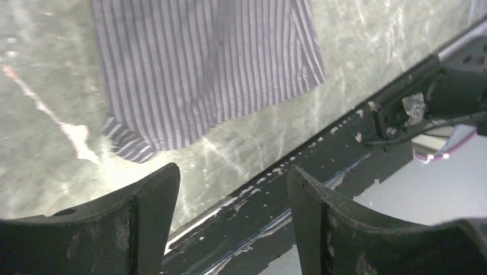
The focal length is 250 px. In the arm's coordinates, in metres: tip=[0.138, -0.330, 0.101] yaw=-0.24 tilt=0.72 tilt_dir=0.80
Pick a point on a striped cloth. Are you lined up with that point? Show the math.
Striped cloth: at (205, 60)
Where the gripper would land if lowered vertically: (197, 133)
Error right in the image ≈ 0.008 m
Error up in the image ≈ 0.064 m
Image right, in the arm's axes = (cos(yaw), sin(yaw)) = (cos(-0.24), sin(-0.24)) = (0.971, -0.238)
Image up, in the arm's axes = (-sin(yaw), cos(yaw)) = (0.238, 0.971)
Move = error right × image right + error up × image up = 0.008 × (0.971, -0.238) + 0.064 × (0.238, 0.971) = (0.023, 0.060) m
Target = tip + move = (0.138, -0.330) + (0.023, 0.060) = (0.161, -0.270) m
Distance to move = √(0.023² + 0.060²) = 0.064 m
Lined up (within 0.02 m)? 0.064 ≥ 0.02, so no
